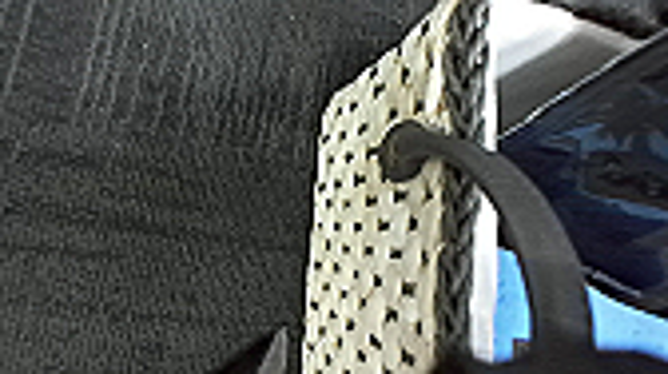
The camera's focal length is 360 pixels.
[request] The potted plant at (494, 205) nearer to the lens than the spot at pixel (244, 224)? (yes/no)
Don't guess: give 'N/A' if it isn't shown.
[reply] N/A
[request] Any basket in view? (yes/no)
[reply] Yes.
